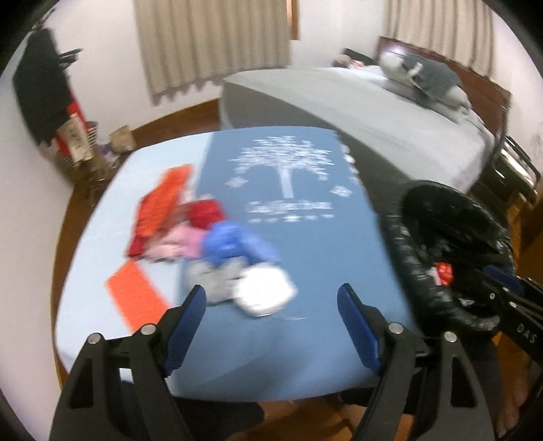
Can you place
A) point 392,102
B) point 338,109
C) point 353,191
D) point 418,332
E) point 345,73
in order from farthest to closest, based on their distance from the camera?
1. point 345,73
2. point 392,102
3. point 338,109
4. point 353,191
5. point 418,332

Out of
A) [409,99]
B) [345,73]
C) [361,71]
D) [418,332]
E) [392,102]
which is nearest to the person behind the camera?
[418,332]

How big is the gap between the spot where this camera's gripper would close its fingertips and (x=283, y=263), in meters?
0.142

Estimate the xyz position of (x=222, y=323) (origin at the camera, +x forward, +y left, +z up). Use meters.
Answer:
(0.224, 0.057, -0.110)

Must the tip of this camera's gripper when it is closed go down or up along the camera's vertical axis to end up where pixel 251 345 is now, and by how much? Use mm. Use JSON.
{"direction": "down", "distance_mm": 94}

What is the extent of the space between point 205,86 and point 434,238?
225.5 cm

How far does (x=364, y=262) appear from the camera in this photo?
26.6 centimetres

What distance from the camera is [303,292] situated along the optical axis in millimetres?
245

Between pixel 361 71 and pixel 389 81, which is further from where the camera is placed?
pixel 361 71

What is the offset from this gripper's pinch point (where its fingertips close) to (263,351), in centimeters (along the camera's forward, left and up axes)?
(7.2, 0.8, -9.9)

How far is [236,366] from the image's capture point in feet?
0.631

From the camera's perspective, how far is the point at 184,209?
0.283 meters

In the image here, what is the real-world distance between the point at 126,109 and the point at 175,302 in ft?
7.056

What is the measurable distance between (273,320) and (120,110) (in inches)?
88.74

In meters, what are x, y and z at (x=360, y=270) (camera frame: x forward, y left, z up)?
(0.259, -0.120, -0.053)

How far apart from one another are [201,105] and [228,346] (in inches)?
88.65

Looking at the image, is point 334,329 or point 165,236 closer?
point 334,329

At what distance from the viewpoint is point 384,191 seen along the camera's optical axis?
0.609 meters

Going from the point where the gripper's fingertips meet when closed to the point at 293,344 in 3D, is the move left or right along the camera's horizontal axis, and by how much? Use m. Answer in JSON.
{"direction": "right", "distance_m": 0.025}

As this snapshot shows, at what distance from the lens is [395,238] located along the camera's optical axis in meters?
0.260

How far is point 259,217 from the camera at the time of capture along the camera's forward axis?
32.0 centimetres

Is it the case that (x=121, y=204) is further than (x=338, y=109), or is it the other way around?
(x=338, y=109)

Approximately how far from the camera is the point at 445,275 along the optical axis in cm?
31.9

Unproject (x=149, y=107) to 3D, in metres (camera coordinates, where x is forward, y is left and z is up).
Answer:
(1.531, 1.210, 1.229)

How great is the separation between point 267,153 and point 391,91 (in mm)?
1540

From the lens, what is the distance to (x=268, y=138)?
47.3 centimetres

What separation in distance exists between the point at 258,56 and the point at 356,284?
92.87 inches
